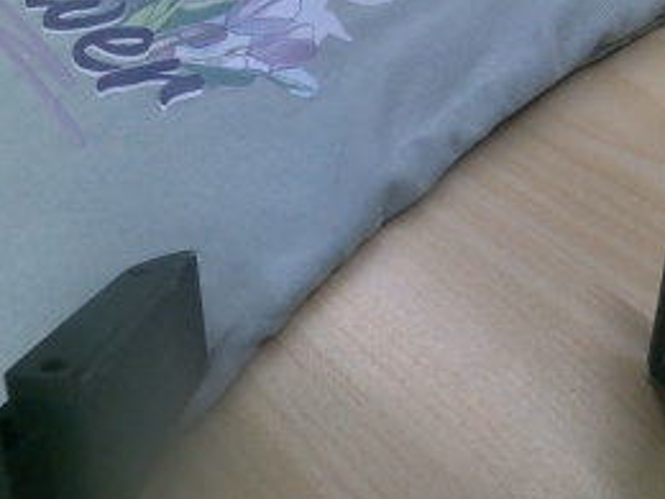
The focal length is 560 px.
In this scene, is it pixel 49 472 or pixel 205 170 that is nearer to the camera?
pixel 49 472

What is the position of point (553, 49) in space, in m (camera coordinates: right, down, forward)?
(0.050, -0.045, 0.121)

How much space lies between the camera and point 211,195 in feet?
0.398

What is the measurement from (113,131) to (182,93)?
18 mm

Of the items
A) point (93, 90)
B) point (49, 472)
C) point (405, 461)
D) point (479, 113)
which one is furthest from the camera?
point (93, 90)

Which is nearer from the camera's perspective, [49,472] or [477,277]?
[49,472]

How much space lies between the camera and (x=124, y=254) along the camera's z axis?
4.58 inches

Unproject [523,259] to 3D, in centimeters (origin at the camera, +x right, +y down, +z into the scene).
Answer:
(3.8, 0.2, 10.9)

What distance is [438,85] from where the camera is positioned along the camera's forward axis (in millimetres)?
125

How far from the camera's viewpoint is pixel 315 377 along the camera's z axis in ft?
0.333

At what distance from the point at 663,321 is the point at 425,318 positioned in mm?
41

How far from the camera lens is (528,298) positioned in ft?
0.343

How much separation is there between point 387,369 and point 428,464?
0.058 ft

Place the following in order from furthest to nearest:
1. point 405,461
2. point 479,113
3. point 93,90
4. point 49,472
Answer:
point 93,90, point 479,113, point 405,461, point 49,472

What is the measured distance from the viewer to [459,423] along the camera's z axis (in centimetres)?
9.5

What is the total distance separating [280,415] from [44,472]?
0.042 m

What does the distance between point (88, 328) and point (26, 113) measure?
91 mm

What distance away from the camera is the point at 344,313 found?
107 millimetres

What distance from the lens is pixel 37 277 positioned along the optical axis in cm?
11.6

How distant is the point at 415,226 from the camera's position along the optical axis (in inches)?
4.51

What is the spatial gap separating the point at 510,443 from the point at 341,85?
86 millimetres

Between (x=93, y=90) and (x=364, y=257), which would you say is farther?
(x=93, y=90)

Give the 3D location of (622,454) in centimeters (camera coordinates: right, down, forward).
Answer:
(4.9, 3.5, 9.0)
